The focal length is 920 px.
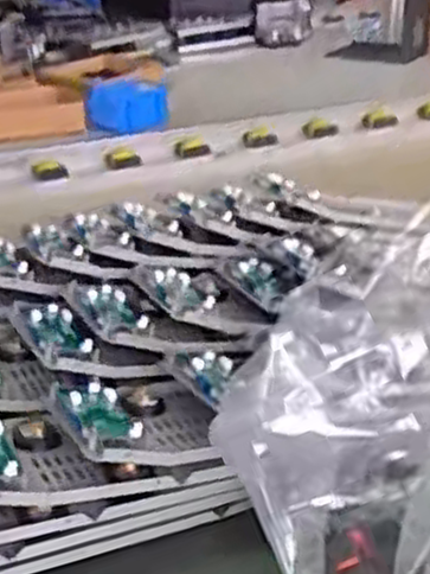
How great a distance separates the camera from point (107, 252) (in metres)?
0.93

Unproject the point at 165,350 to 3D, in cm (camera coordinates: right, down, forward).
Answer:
(-4.4, 5.6, 80.6)

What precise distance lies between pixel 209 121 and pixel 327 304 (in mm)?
912

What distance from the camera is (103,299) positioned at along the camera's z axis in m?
0.88

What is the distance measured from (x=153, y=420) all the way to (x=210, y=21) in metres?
1.68

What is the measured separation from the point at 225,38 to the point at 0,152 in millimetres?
954

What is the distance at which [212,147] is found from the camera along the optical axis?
168.4 centimetres

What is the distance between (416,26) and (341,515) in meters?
2.04

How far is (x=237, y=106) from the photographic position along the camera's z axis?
1.73m

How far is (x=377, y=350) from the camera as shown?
1.750 feet

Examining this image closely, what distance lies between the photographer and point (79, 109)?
1639mm

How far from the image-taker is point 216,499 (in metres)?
0.70

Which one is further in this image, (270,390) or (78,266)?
(78,266)

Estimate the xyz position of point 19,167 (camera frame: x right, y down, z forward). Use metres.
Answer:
(-0.326, -0.198, 1.533)

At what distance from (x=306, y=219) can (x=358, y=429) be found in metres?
0.55

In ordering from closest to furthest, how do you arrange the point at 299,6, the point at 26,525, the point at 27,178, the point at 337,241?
the point at 26,525 → the point at 337,241 → the point at 27,178 → the point at 299,6

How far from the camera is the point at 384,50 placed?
7.693 ft

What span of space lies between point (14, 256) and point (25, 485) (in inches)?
14.08

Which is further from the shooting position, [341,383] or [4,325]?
[4,325]

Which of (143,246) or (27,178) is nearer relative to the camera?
(143,246)

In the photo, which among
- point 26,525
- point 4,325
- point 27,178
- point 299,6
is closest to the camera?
point 26,525

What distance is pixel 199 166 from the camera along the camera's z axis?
1.67 m

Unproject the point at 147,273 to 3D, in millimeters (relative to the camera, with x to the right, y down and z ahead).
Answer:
(-68, -13, 919)
